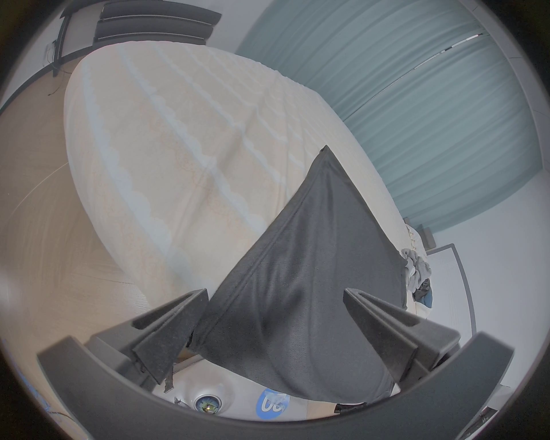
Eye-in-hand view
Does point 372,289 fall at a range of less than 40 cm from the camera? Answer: Yes.
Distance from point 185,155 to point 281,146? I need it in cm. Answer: 15.7 cm.
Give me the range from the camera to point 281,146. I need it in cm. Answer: 23.2 cm.
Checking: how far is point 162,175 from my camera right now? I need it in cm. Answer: 10.7 cm.
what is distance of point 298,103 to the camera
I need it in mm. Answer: 439 mm.
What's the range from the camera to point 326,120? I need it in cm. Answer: 60.3 cm.
